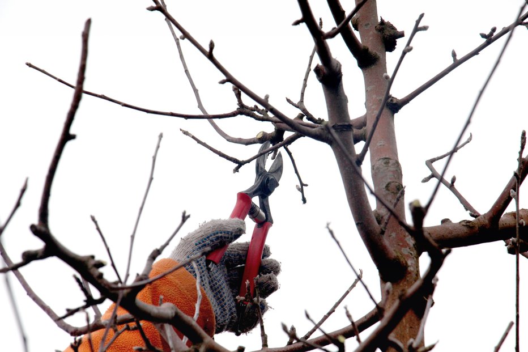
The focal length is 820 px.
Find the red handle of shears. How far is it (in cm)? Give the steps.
Location: (254, 243)
Edge pixels: (245, 295), (247, 194)
Size in the image = sqrt((247 - 245)^2 + (295 - 194)^2) = 101 px
Physical size ≈ 13.8 cm
Depth = focal length * physical size / size in the image = 820 * 13.8 / 101 = 112.0 cm
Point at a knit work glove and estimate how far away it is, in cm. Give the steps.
Location: (228, 273)
Edge pixels: (203, 224), (254, 326)
Size in the image = sqrt((254 - 203)^2 + (326 - 224)^2) = 114 px
Physical size ≈ 15.2 cm
Depth = focal length * physical size / size in the image = 820 * 15.2 / 114 = 109.3 cm
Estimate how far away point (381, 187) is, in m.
0.897
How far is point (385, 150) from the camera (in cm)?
92.4
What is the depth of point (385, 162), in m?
0.913
